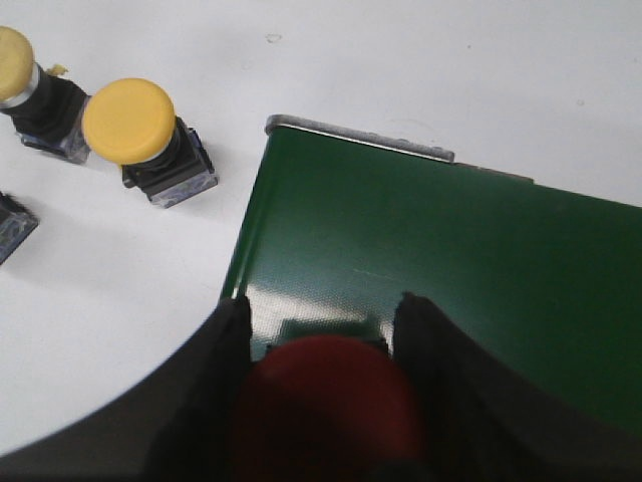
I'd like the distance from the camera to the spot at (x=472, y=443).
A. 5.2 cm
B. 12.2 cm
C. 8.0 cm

C

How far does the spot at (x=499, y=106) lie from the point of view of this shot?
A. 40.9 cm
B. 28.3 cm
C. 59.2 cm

B

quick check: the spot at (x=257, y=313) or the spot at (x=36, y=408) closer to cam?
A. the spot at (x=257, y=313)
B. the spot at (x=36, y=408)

A

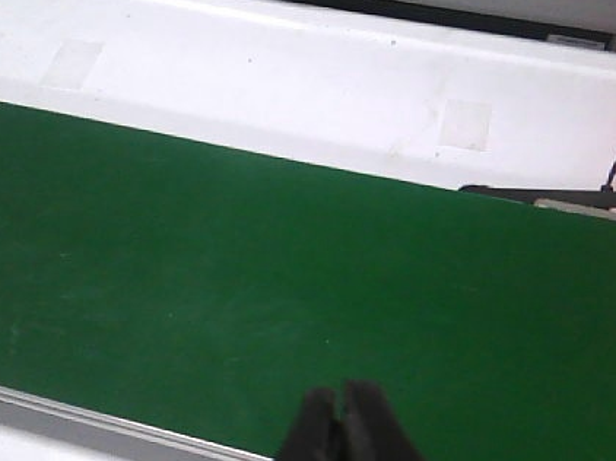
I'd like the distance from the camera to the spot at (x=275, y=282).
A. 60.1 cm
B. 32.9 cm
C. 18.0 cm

B

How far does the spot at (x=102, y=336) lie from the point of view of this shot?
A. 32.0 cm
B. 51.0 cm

A

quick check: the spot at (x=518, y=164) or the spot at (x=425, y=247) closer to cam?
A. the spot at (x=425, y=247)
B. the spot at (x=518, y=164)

A

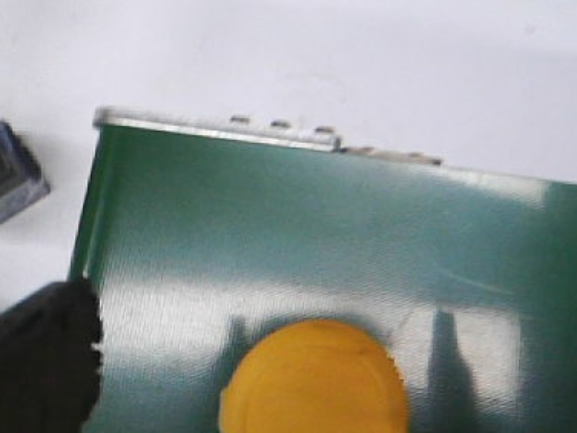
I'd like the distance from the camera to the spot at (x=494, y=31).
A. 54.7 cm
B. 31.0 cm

B

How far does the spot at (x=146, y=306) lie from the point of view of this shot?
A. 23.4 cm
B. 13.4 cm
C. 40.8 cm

A

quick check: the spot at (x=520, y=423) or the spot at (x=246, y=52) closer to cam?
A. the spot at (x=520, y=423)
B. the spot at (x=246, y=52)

A

